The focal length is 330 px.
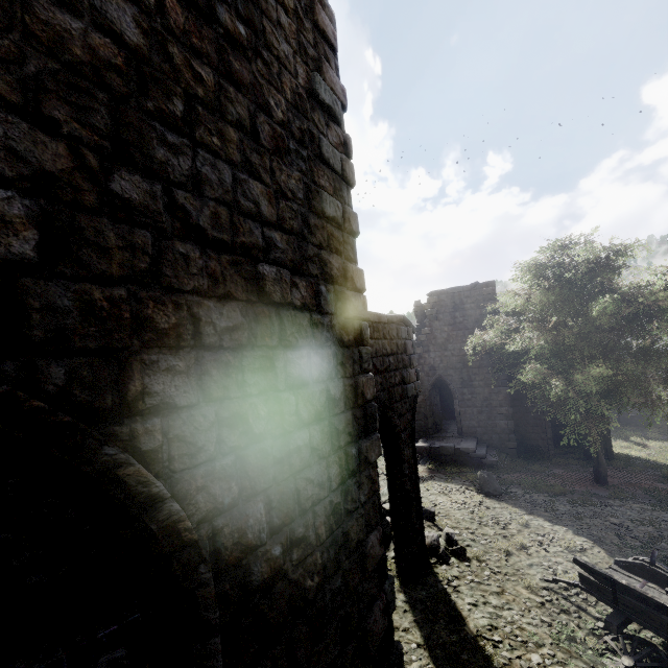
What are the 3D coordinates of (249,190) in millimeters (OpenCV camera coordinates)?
(-803, -1371, 3191)

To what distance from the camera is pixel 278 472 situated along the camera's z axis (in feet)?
10.1

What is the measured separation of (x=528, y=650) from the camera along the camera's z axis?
6.33m

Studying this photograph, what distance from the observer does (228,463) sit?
261 cm

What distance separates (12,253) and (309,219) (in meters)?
2.89

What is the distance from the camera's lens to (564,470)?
17.8 metres

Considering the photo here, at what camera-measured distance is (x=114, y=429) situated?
6.39 ft

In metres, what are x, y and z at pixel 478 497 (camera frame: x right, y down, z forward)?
(6.10, 6.89, 14.09)

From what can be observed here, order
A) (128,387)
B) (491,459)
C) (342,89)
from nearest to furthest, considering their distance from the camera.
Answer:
(128,387) < (342,89) < (491,459)

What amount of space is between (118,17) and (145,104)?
0.55 metres

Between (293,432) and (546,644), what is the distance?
24.5ft

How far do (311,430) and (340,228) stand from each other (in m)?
2.80

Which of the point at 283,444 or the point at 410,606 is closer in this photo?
the point at 283,444

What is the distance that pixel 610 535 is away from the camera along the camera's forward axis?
35.2ft

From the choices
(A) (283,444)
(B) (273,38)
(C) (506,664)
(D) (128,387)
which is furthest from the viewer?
(C) (506,664)

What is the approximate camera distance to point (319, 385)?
3820 mm

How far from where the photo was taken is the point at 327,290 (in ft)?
13.8

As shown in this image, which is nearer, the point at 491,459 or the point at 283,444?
the point at 283,444

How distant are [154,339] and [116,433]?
0.61 meters

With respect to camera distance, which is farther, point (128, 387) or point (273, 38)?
point (273, 38)

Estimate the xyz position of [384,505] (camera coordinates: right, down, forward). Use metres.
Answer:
(1.73, 5.86, 11.40)

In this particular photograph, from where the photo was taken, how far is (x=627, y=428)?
90.0 feet

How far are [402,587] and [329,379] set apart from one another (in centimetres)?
716
